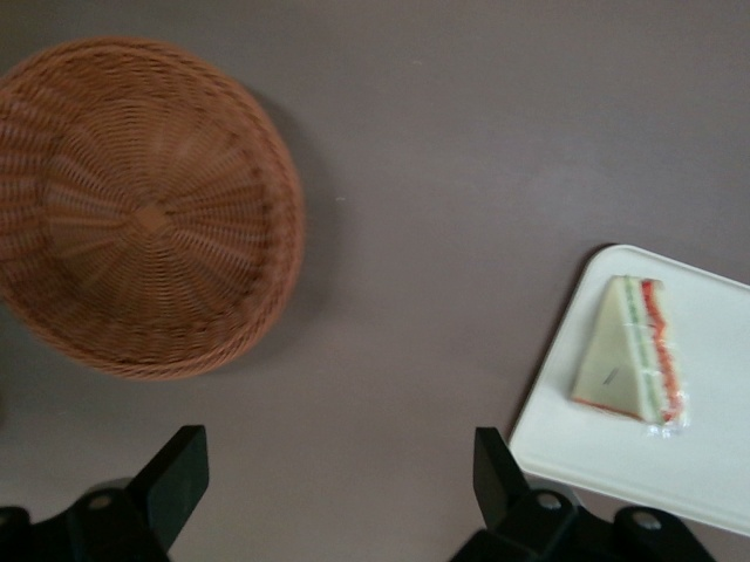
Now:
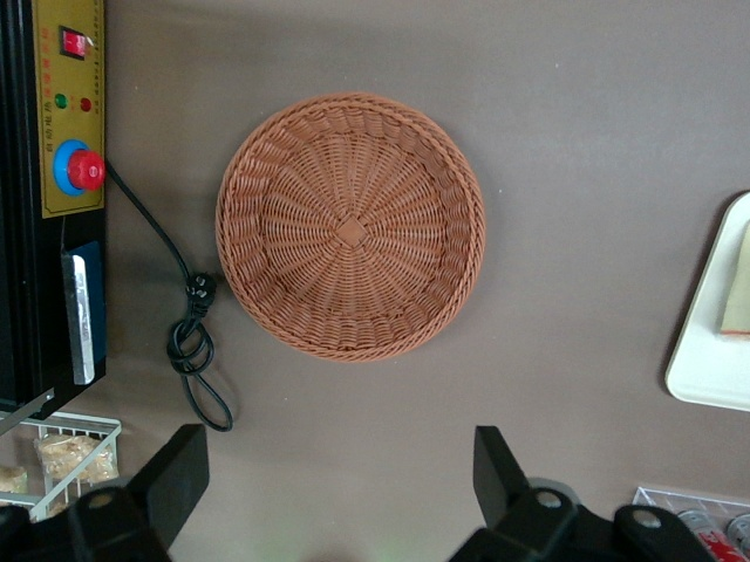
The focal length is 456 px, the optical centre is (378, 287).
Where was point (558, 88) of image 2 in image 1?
[417, 89]
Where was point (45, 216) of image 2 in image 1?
out of view
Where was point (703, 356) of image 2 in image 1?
[552, 423]
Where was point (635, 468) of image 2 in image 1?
hidden
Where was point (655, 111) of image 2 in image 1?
[523, 136]
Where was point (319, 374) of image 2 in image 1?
[107, 386]
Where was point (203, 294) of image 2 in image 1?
out of view
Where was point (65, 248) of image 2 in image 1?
out of view
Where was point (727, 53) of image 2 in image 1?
[601, 86]
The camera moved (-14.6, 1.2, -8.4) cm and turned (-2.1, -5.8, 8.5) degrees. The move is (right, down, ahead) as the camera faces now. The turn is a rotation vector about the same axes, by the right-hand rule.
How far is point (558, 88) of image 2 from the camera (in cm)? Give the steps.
Same point in image 1: (417, 89)
Lens distortion: small
With the camera's turn undone = (417, 89) rotated by (2.1, 5.8, -8.5) degrees = (433, 59)
Disparity in x = 433 − 558 = -125 px
Pixels from centre = 433 − 378 = 55 px
Depth = (focal length × move right − pixels from centre × move ahead) / disparity = (456 × (-14.6) − 55 × (-8.4)) / (-125) = (-6657.6 − (-462)) / (-125) = -6195.6 / (-125) = 49.6 cm
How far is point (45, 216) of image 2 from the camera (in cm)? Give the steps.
Same point in image 1: out of view, so can't triangulate
Depth by eye ≈ 44.5 cm
